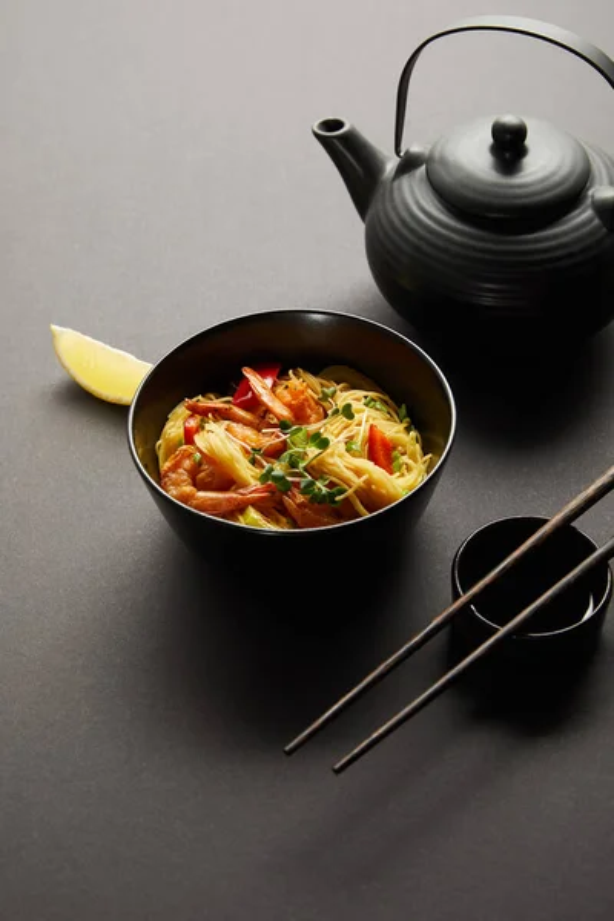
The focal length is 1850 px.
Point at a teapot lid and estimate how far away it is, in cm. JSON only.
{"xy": [508, 169], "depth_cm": 90.7}
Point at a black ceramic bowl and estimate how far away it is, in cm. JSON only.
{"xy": [309, 353], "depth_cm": 90.4}
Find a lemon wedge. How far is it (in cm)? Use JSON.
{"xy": [99, 366], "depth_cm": 96.2}
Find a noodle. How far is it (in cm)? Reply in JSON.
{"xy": [292, 456], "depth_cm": 83.2}
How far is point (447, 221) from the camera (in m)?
0.918
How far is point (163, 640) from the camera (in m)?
0.843
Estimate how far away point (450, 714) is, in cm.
80.7
